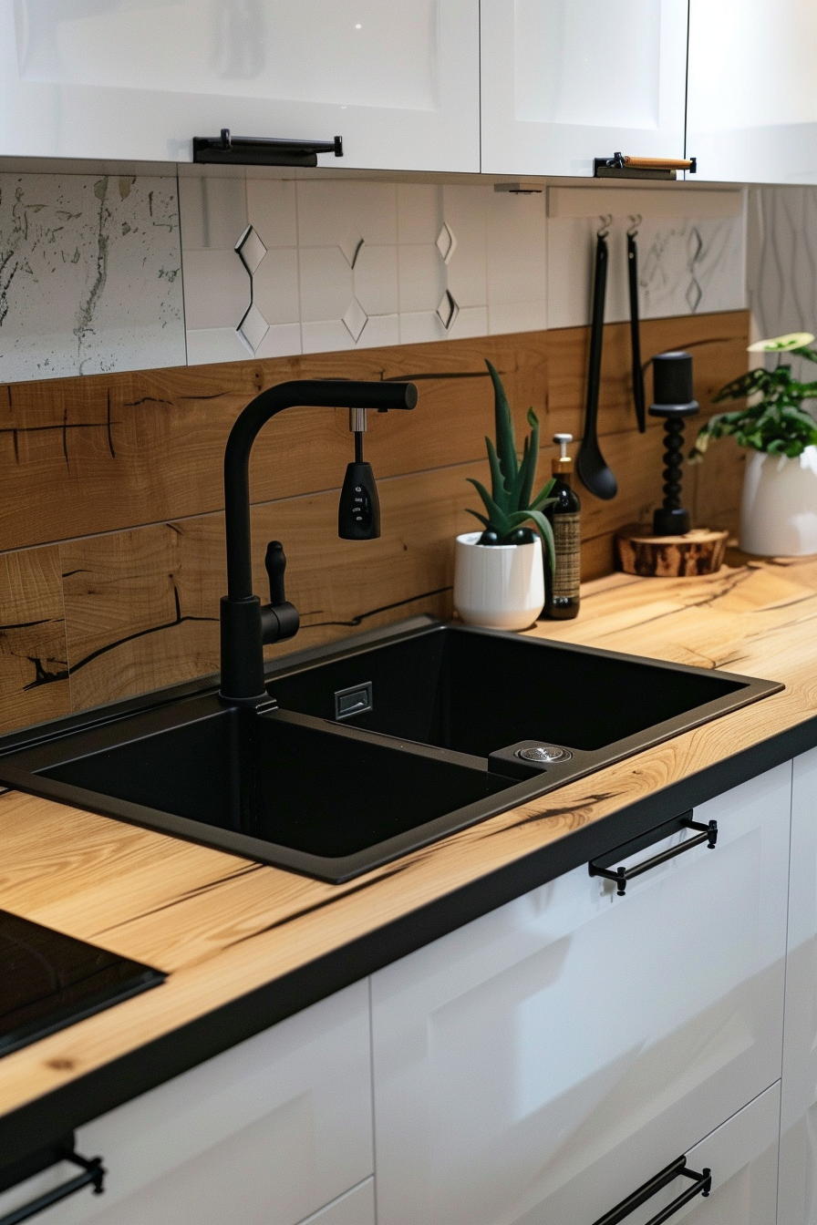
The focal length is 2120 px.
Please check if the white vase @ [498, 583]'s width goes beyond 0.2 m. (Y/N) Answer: N
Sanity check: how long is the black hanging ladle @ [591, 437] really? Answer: Measured end to end, the black hanging ladle @ [591, 437] is approximately 0.31 m.
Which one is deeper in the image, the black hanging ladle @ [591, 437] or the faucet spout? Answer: Measured from the camera, the farther of the faucet spout and the black hanging ladle @ [591, 437] is the black hanging ladle.
